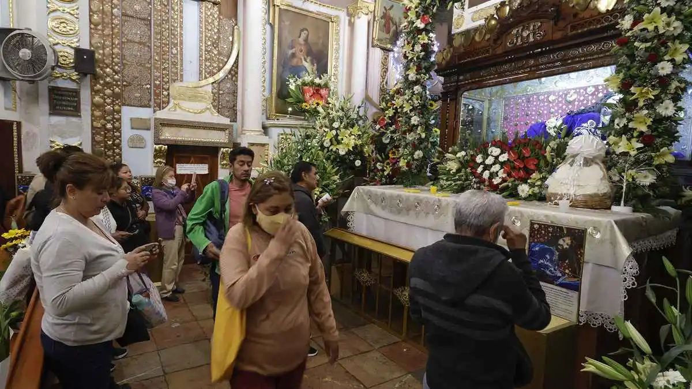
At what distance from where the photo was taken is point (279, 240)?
1.63 m

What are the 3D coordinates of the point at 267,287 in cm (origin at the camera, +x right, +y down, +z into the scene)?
(-33, 39, 165)

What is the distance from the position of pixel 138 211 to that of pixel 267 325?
3217 mm

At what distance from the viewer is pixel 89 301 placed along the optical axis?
175 cm

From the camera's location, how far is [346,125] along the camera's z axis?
5.48 metres

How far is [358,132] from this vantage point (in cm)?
548

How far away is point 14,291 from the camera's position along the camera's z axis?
2465mm

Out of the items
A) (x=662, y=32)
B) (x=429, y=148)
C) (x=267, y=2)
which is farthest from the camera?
(x=267, y=2)

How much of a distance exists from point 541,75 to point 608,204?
7.17 ft

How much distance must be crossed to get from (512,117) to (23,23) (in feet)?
23.8

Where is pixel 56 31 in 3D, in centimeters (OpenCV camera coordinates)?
(-450, -254, 611)

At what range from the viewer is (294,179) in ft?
11.9

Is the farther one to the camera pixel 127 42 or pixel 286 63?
pixel 286 63

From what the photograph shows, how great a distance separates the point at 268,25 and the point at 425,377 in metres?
7.78

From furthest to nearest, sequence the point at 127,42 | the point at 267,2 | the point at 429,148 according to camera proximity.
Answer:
1. the point at 267,2
2. the point at 127,42
3. the point at 429,148

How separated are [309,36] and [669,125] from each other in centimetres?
701

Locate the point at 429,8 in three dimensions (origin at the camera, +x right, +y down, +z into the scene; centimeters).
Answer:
(108, -239, 505)

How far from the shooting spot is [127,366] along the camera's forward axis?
3.44 meters

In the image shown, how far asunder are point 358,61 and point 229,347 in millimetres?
8396

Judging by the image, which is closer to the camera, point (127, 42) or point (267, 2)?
point (127, 42)

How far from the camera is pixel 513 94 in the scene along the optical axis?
5301 millimetres

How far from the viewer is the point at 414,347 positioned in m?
3.93

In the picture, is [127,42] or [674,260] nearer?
[674,260]
